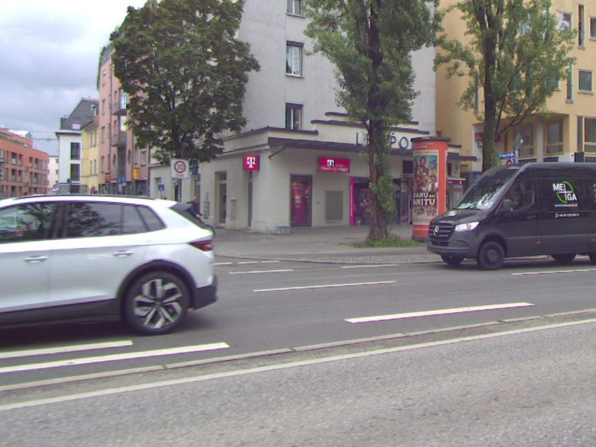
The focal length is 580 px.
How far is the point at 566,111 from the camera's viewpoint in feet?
105

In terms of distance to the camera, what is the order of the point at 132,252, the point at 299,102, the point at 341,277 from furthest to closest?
the point at 299,102
the point at 341,277
the point at 132,252

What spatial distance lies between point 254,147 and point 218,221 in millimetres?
21230

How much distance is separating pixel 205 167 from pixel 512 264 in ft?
78.1

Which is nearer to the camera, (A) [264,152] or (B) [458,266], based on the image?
(B) [458,266]

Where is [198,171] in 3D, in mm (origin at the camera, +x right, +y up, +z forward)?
(-6028, 3048, 35643)

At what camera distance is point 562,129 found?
106 ft

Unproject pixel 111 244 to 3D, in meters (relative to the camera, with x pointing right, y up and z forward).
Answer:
(-2.11, -0.22, 6.80)

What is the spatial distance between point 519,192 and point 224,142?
20.2 m

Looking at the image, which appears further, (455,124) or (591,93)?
(455,124)

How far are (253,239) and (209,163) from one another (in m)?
27.0

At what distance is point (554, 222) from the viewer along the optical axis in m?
14.4

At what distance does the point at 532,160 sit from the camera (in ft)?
114

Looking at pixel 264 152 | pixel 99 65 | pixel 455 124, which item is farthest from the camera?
pixel 99 65

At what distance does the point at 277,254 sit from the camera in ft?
56.7

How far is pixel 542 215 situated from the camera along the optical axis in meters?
14.3

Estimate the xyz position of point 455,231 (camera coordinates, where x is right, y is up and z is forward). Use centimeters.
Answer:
(388, -20, 1417)

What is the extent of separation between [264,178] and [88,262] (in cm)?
2098

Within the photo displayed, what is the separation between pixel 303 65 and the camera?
32349mm

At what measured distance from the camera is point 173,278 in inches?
279

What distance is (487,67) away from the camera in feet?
74.7

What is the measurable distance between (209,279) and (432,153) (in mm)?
16442

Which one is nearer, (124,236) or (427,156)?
(124,236)
